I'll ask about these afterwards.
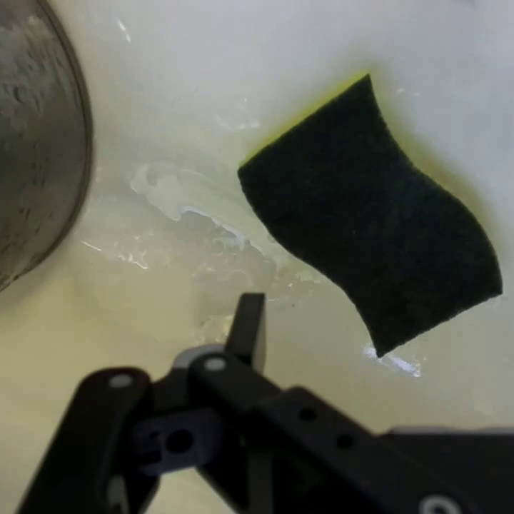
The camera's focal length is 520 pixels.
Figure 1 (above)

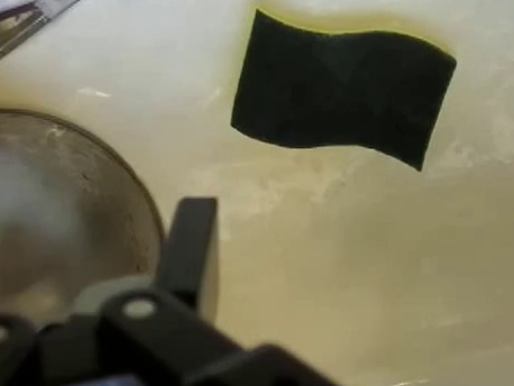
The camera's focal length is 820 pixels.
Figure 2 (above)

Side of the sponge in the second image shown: right.
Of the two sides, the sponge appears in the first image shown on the right.
